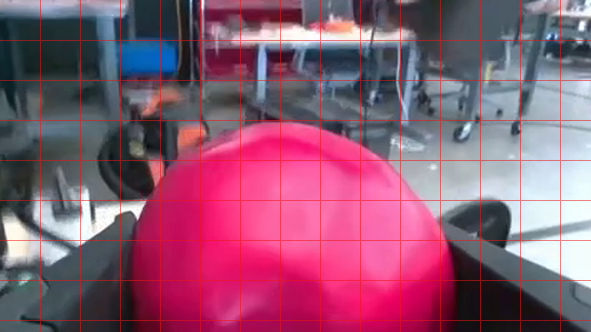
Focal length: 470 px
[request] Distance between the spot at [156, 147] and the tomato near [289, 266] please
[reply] 181.6 centimetres.
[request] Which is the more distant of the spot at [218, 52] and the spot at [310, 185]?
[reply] The spot at [218, 52].
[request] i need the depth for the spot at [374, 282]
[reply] 7.7 centimetres.
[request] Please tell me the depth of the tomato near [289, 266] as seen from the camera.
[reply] 7.4 centimetres.
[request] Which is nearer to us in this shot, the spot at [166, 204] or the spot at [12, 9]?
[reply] The spot at [166, 204].
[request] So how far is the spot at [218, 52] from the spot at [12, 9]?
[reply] 188.3 centimetres.
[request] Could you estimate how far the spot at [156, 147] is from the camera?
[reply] 180.2 centimetres.
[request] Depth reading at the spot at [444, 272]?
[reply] 8.8 centimetres.
